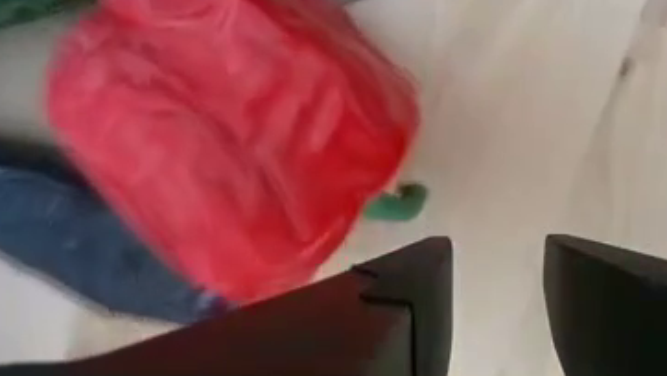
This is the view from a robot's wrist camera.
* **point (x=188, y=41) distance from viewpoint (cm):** 13.3
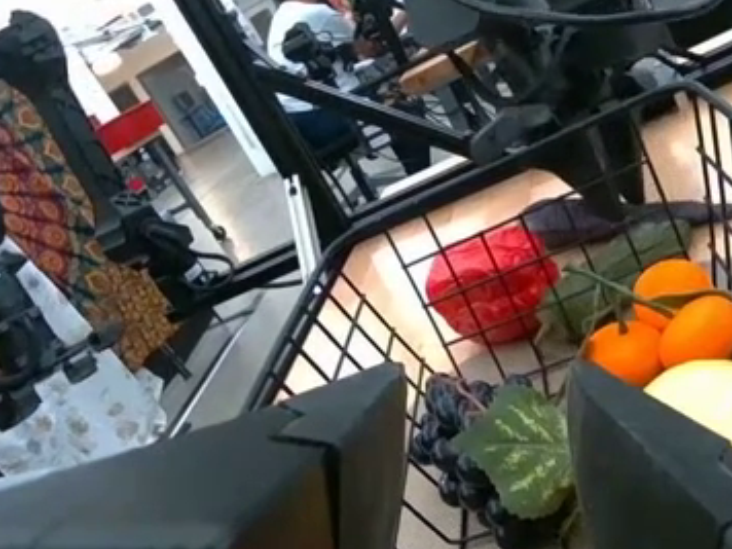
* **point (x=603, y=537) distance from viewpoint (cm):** 8.2
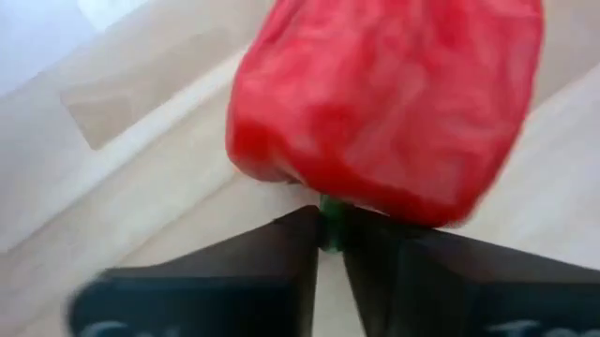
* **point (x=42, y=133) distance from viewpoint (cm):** 13.2
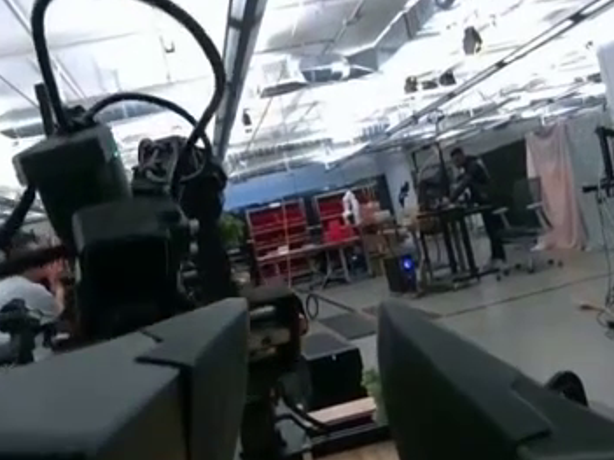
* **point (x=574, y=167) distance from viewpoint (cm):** 574.3
